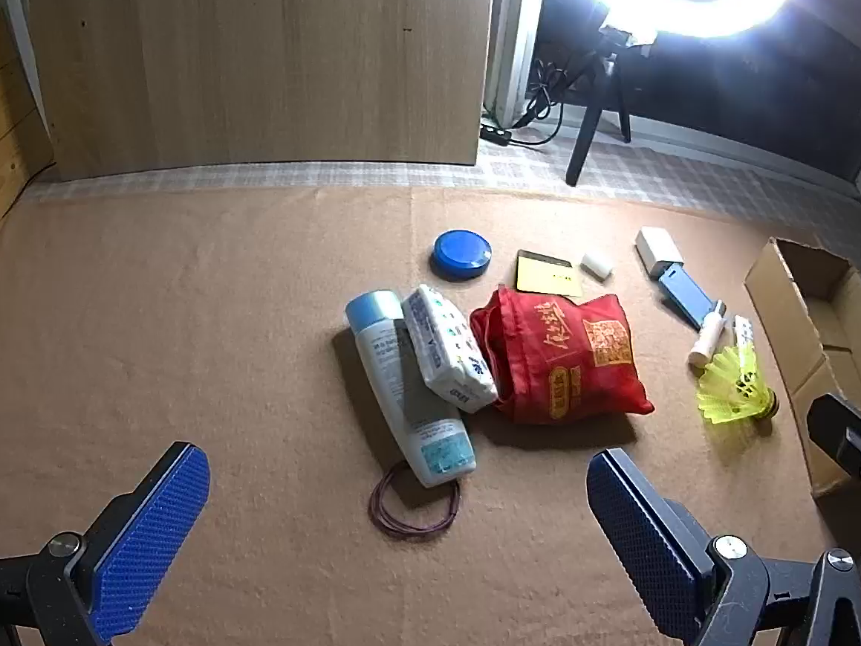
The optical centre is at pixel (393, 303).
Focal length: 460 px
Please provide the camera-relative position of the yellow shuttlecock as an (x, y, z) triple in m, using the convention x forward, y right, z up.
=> (0.319, 0.294, -0.067)
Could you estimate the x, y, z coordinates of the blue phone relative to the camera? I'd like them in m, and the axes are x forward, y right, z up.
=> (0.389, 0.283, 0.012)
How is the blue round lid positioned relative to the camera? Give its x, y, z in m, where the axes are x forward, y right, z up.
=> (0.411, 0.056, 0.050)
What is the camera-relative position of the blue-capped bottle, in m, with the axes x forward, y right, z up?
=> (0.300, 0.006, -0.056)
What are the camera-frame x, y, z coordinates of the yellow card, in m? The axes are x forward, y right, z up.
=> (0.415, 0.141, 0.032)
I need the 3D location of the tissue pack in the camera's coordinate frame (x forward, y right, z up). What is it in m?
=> (0.282, 0.029, -0.027)
